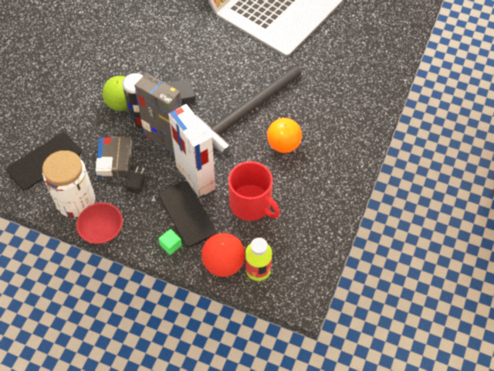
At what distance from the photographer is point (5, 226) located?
2.287 meters

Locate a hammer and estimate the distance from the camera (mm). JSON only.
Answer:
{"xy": [247, 110], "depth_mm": 1608}

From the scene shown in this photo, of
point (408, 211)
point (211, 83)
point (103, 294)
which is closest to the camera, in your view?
point (211, 83)

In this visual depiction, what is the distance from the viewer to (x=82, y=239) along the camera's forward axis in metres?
1.463

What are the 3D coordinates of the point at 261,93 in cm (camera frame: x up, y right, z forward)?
(20.6, 3.2, 162.6)

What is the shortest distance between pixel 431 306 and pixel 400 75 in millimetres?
795

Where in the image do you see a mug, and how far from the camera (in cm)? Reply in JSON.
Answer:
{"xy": [250, 186], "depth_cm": 152.4}

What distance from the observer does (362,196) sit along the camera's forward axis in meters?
1.516

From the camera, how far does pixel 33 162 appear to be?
1.550 m

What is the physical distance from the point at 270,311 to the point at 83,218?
0.427 metres

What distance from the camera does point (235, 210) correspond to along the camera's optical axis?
4.835 feet

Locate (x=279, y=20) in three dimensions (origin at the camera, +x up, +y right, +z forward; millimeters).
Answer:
(403, 78, 1761)

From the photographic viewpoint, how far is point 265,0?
1795 mm

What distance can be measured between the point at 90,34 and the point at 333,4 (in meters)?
0.601

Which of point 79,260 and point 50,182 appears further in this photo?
point 79,260

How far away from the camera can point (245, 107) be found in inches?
63.27

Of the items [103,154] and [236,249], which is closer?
[236,249]

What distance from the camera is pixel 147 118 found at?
1521mm

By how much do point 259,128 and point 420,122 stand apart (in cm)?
106.6
